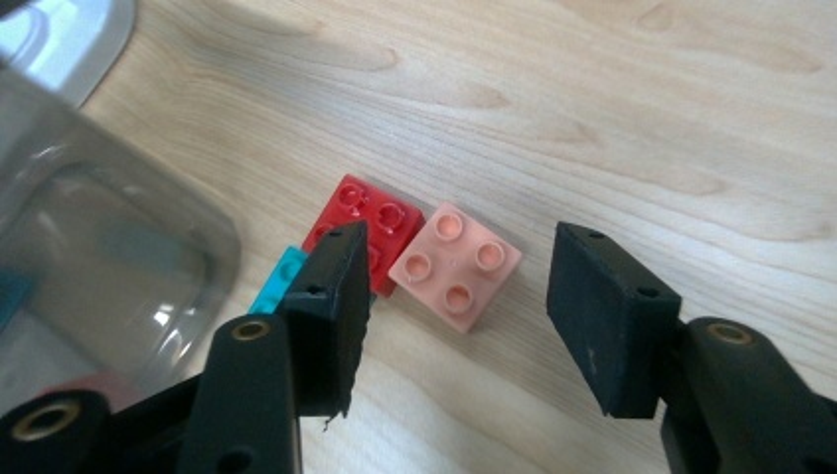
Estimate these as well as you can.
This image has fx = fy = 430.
Operator: Report the depth value at the pink brick @ (455, 265).
Robot: ~13.9 cm
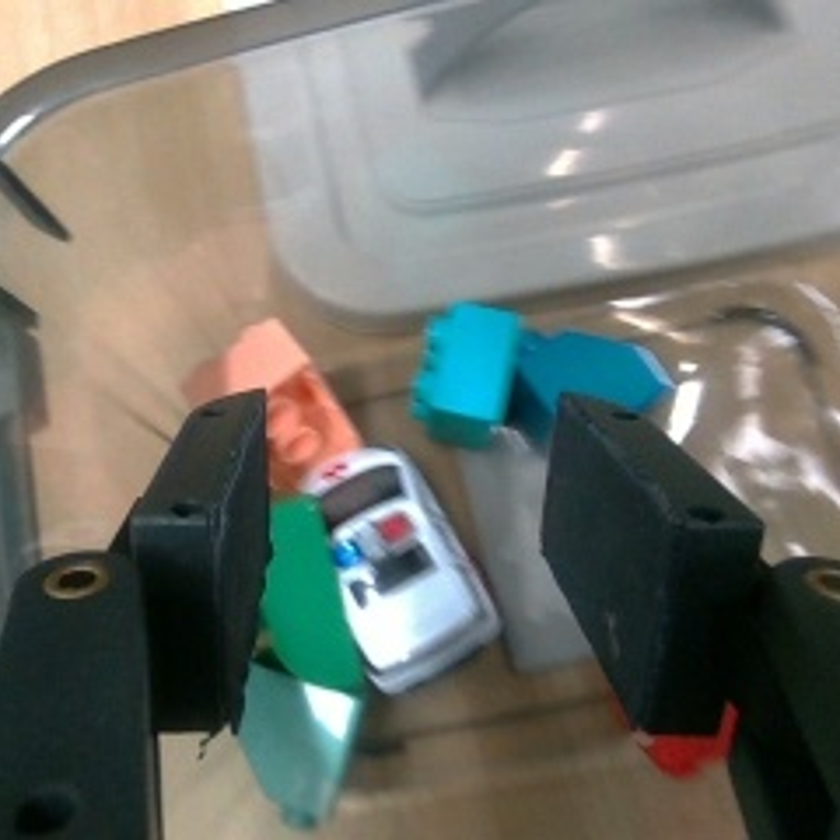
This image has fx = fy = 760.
Operator: Report the depth value at the white toy car @ (421, 610).
Robot: ~18.0 cm
